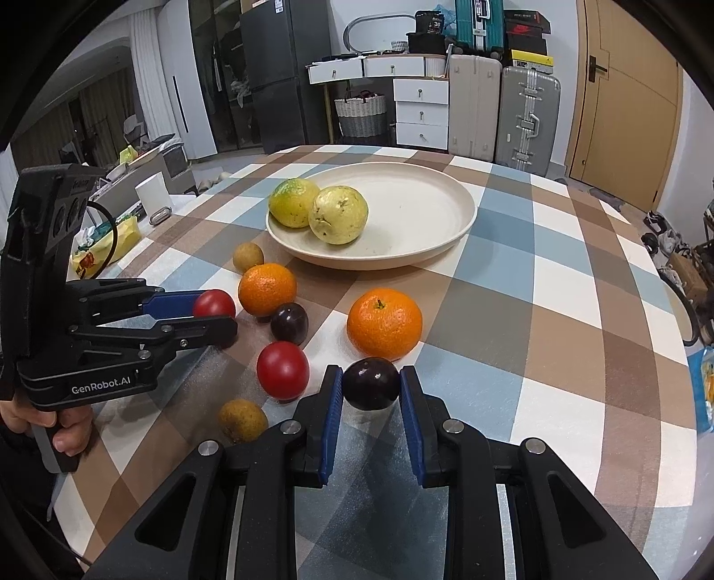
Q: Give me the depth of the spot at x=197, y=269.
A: I'd estimate 24.9 centimetres.
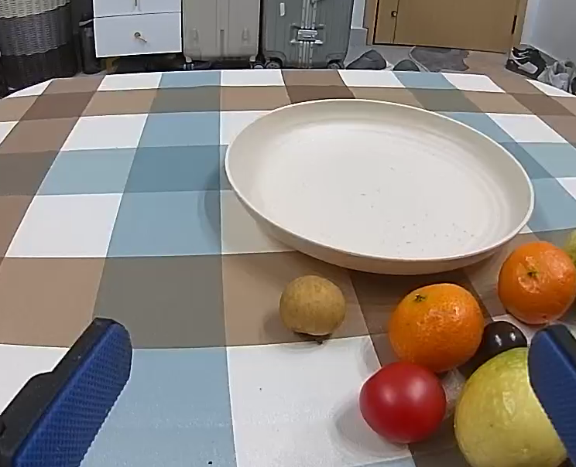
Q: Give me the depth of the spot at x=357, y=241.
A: I'd estimate 25.6 centimetres.
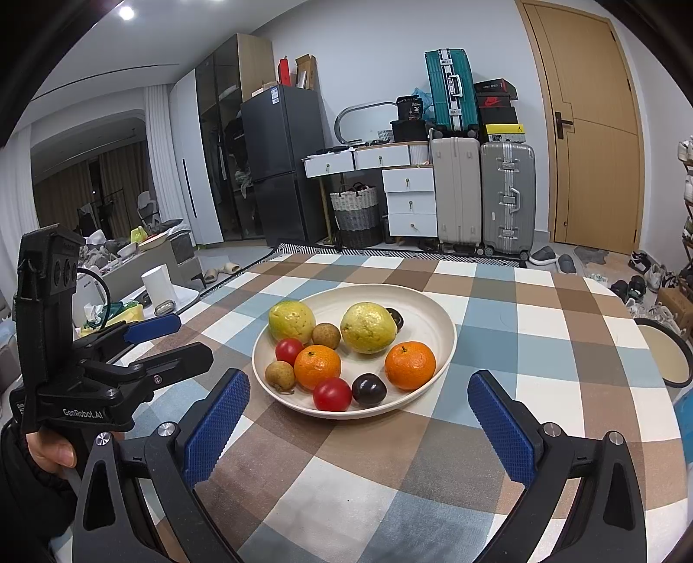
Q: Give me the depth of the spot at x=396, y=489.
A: I'd estimate 14.4 centimetres.
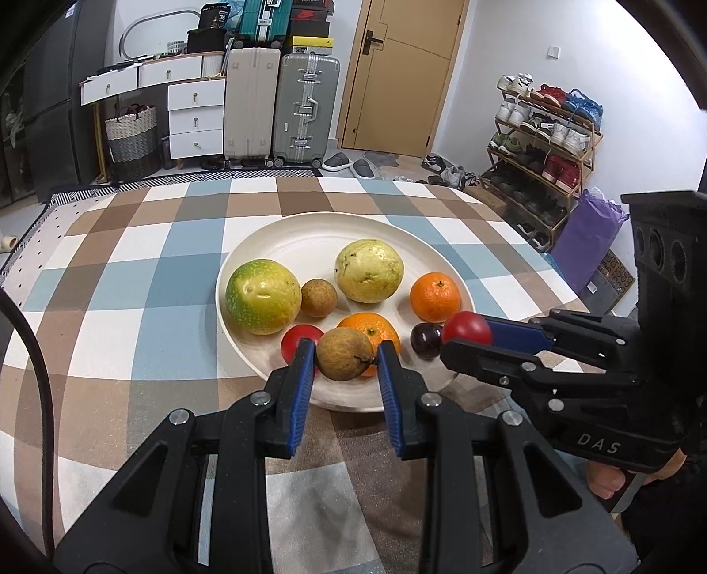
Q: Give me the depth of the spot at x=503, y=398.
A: I'd estimate 19.8 centimetres.
